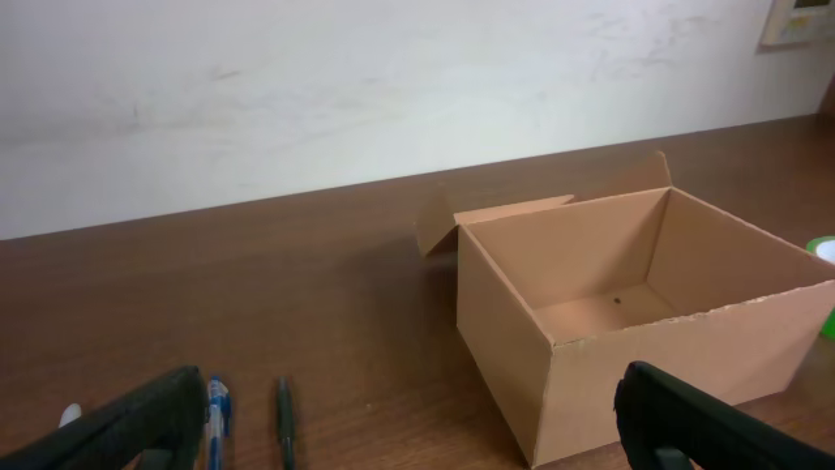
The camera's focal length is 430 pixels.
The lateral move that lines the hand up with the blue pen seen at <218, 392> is 14.6 centimeters to the left.
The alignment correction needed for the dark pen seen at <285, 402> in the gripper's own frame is 9.4 centimeters to the left and 16.4 centimeters down.
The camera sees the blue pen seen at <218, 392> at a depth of 30.5 centimeters.
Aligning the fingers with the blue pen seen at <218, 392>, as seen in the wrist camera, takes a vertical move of 16.4 centimeters down.
